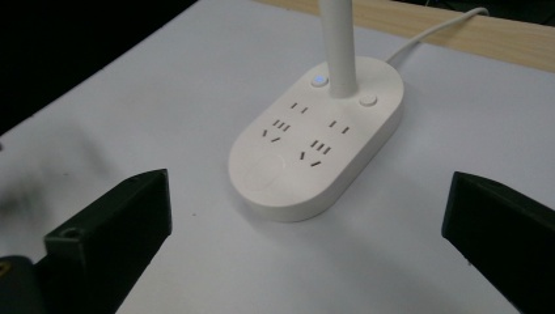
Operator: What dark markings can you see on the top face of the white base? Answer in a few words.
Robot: Groups of short dark socket slots
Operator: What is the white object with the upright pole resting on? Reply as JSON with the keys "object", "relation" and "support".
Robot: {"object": "white base with upright pole", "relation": "on", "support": "white tabletop"}
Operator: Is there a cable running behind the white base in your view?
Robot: Yes, a white cable.
Operator: Distance from point x=470, y=232 to the spot at x=368, y=100?
Robot: ~0.173 m
